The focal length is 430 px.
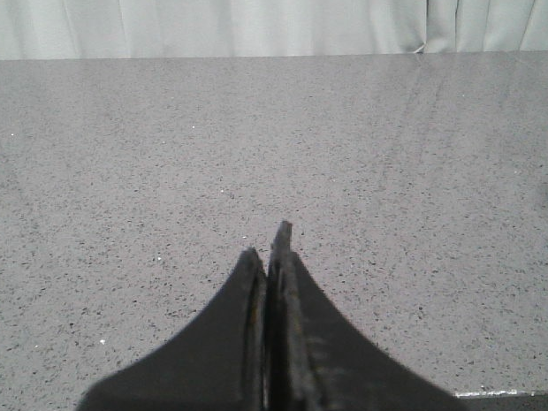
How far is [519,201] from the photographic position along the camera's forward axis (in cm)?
41.2

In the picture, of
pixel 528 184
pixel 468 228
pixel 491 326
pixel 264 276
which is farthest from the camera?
pixel 528 184

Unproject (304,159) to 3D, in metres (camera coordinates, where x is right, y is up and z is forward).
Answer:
(0.034, 0.051, 0.478)

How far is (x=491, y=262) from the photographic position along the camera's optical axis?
34.8cm

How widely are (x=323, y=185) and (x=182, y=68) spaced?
405 mm

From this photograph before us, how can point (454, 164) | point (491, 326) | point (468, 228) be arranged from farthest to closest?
point (454, 164), point (468, 228), point (491, 326)

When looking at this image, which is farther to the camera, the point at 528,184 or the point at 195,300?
the point at 528,184

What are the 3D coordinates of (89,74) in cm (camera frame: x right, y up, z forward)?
(-29.7, 21.1, 69.3)

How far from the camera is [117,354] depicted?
0.284m

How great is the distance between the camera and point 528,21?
0.753 m

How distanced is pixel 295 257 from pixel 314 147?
0.399 metres

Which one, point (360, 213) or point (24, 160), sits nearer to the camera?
point (360, 213)

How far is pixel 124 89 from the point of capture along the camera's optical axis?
2.113ft

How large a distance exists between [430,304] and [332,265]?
7.5cm

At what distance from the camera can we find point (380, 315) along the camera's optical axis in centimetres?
30.7

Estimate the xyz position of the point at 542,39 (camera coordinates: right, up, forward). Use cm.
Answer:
(48.3, 30.0, 77.3)

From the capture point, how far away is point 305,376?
64mm

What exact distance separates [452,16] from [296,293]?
795 millimetres

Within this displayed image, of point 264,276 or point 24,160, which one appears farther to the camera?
point 24,160

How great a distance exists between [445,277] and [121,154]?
35.8 centimetres

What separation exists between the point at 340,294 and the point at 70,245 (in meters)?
0.227

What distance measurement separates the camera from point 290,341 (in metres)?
0.077

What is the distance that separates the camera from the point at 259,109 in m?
0.586
